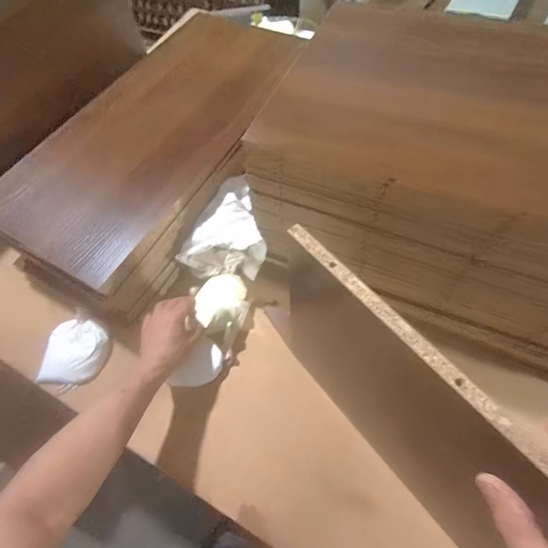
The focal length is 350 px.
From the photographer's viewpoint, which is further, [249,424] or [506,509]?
[249,424]

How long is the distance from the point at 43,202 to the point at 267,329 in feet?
1.497

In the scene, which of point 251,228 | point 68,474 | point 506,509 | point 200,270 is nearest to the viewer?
point 506,509

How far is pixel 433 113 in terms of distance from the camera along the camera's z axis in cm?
54.9

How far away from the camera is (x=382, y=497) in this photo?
0.521 metres

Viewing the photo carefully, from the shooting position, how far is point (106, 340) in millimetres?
633

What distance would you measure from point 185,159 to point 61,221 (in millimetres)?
239

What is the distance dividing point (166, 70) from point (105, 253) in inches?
18.30

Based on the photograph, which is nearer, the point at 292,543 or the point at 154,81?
the point at 292,543

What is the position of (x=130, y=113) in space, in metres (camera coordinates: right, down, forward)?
(-0.292, -0.324, 0.715)

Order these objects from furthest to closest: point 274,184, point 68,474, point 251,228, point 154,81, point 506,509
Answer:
1. point 154,81
2. point 251,228
3. point 274,184
4. point 68,474
5. point 506,509

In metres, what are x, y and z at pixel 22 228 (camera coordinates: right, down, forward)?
(-0.436, -0.078, 0.591)

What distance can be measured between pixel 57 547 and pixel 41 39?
3.176 feet

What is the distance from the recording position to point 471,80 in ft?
1.746

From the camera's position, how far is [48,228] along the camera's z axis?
577 mm

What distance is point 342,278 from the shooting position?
0.296m

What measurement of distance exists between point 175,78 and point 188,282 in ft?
1.417

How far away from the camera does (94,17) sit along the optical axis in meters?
0.888

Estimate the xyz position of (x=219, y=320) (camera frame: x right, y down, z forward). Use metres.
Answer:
(-0.097, 0.083, 0.614)

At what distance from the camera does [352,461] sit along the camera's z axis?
55.1cm

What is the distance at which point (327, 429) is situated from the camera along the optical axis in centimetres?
58.0

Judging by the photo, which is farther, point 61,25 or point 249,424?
point 61,25

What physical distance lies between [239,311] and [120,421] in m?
0.276
